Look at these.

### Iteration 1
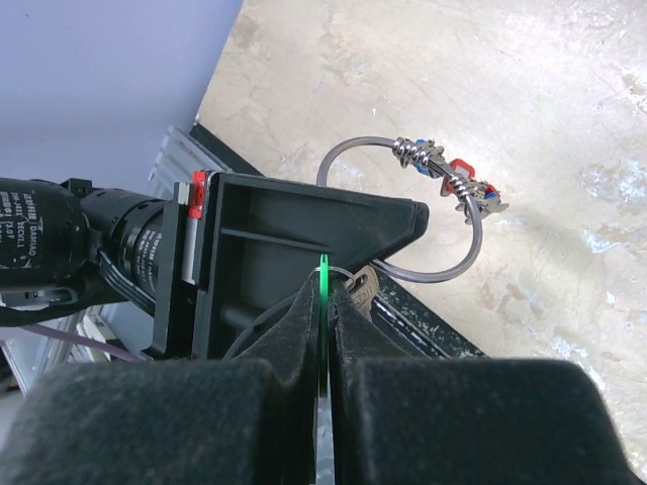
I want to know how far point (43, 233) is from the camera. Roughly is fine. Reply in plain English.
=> Its depth is about 18 cm.

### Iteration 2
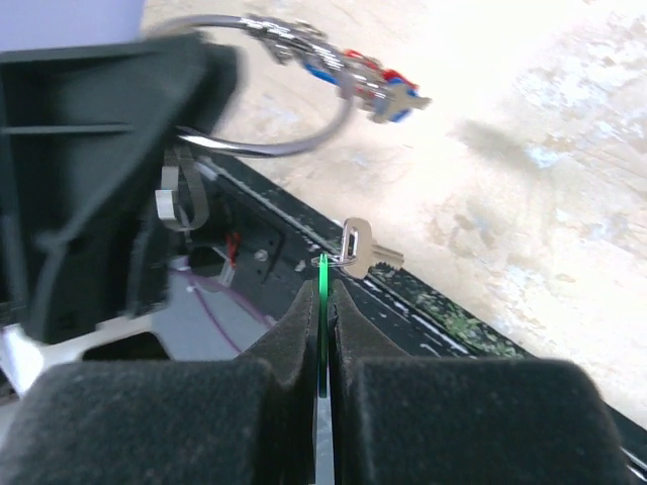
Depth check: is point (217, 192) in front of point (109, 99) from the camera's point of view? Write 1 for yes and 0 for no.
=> 0

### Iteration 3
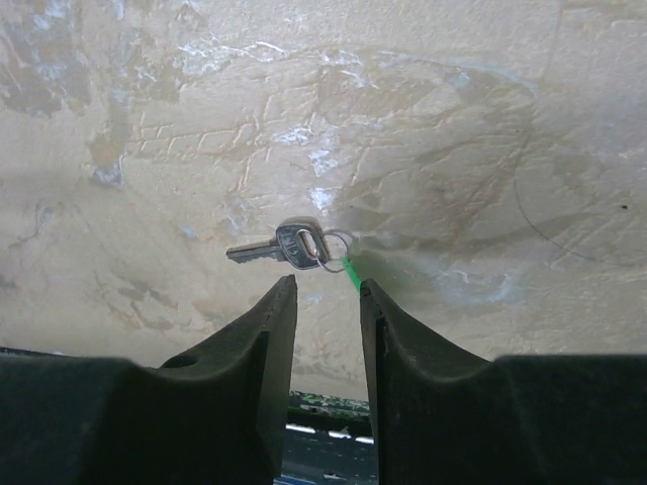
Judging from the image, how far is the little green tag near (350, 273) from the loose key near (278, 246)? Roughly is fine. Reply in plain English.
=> The distance is about 4 cm.
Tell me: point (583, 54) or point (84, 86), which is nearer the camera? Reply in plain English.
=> Looks like point (583, 54).
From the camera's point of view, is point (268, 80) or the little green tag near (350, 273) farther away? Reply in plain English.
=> The little green tag near (350, 273).
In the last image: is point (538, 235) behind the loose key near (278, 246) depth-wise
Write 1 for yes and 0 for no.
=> 0
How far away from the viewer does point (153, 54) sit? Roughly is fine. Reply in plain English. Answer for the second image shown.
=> Close to 11 cm.

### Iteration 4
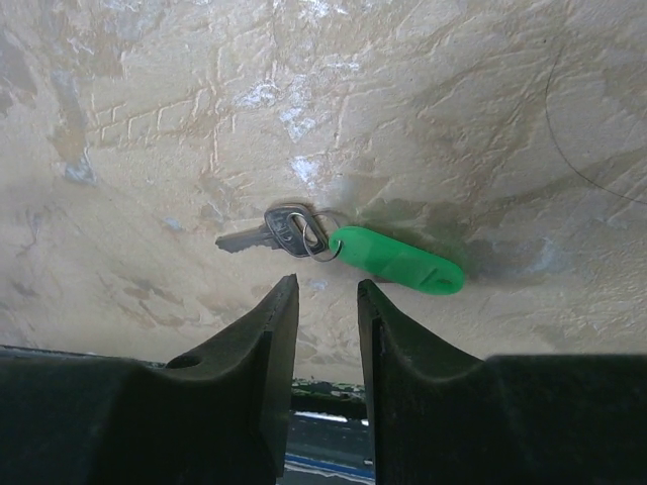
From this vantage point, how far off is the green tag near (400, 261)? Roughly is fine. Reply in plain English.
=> Approximately 14 cm.
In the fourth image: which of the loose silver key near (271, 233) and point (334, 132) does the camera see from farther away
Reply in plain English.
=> The loose silver key near (271, 233), it's more distant.
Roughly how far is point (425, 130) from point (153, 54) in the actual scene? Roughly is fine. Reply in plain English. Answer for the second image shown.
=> They're about 28 cm apart.
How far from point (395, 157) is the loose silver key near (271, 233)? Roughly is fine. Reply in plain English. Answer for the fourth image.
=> Somewhere around 6 cm.
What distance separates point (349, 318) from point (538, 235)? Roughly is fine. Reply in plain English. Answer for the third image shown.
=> Approximately 9 cm.
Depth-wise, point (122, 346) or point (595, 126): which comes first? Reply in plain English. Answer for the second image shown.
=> Point (122, 346) sits closer.
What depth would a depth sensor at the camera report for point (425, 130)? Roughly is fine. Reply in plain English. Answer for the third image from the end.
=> Roughly 35 cm.
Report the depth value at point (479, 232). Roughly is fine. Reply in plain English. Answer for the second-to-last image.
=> About 15 cm.
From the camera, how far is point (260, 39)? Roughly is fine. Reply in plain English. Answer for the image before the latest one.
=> I'd estimate 14 cm.
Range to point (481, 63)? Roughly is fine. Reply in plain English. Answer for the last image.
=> 10 cm.
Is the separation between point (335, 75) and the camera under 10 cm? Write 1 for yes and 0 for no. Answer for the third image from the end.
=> 0
